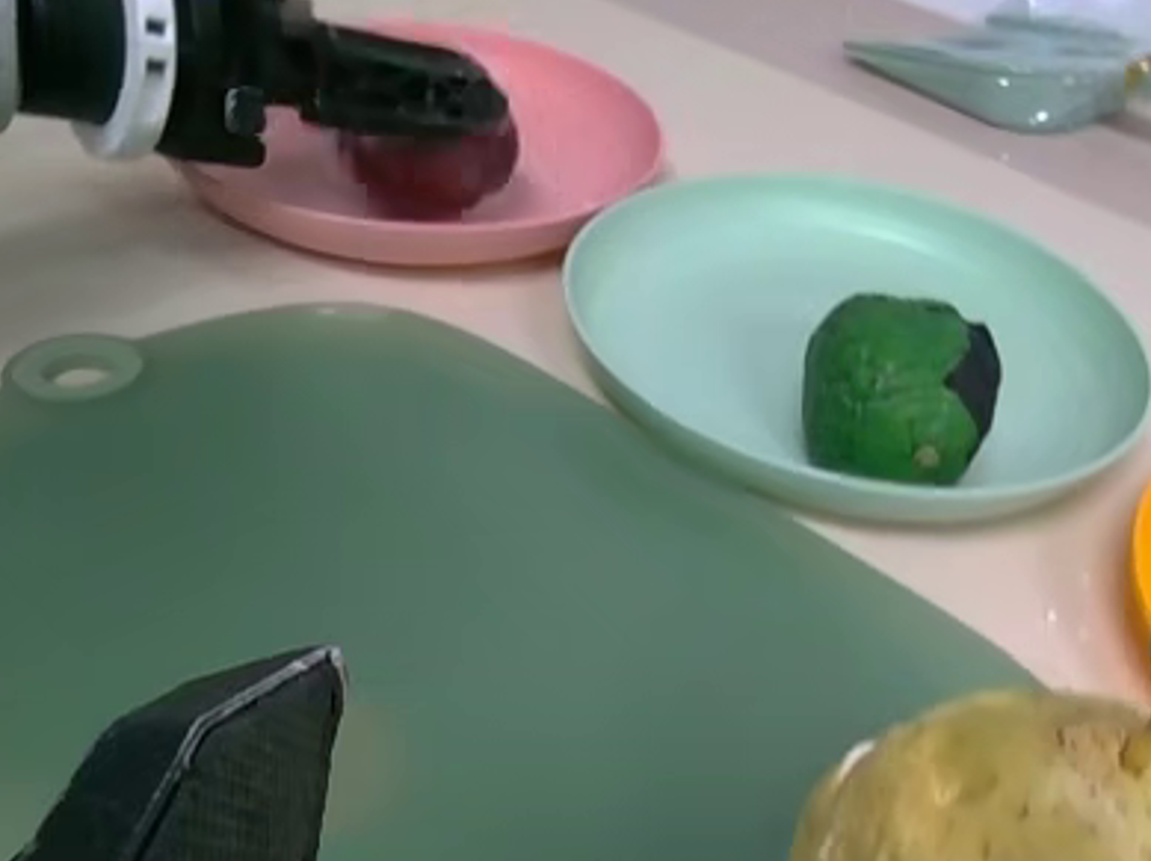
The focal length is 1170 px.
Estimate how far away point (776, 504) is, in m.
0.337
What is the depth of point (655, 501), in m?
0.327
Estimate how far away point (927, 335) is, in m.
0.327
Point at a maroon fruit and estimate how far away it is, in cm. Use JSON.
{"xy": [418, 179], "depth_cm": 40.2}
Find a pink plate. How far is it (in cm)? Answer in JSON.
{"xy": [587, 128], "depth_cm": 49.2}
